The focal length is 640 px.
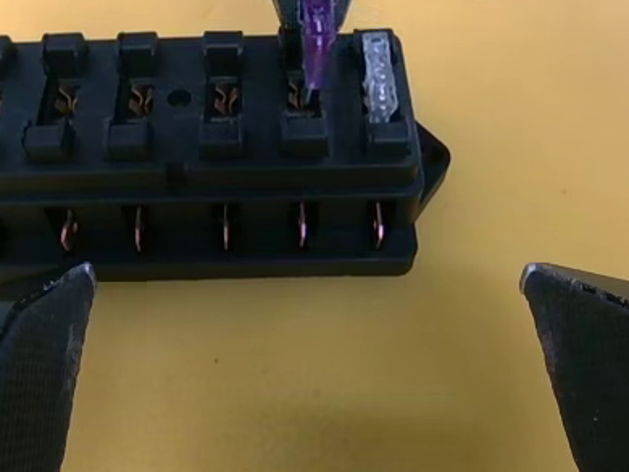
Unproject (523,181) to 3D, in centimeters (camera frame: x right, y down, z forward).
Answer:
(4.5, -1.2, 14.3)

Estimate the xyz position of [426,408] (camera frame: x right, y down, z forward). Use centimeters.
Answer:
(2.0, 3.1, 11.6)

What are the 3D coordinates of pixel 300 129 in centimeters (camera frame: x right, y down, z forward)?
(-0.2, -1.8, 11.0)

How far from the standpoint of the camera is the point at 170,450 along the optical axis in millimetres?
112

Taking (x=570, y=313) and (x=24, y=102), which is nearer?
(x=570, y=313)

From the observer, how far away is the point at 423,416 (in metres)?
0.115

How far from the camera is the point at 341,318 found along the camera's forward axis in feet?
0.413

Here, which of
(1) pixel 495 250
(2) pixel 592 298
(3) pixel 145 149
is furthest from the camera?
(1) pixel 495 250

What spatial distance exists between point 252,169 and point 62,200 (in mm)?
36

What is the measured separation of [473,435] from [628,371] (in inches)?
1.57

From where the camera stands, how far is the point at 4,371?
0.066 metres

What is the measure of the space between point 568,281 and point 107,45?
9.4 centimetres

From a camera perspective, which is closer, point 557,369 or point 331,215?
point 557,369

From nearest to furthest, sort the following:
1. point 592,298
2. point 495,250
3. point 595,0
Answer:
point 592,298
point 495,250
point 595,0

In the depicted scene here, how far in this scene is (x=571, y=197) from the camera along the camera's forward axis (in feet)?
0.462

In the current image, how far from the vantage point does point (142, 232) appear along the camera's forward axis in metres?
0.121

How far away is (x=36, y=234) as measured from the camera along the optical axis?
4.79 inches

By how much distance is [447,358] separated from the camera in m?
0.121

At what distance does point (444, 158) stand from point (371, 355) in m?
0.044

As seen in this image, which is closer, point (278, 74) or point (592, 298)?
point (592, 298)

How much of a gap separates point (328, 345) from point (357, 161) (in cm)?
3.6

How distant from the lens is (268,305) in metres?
0.127
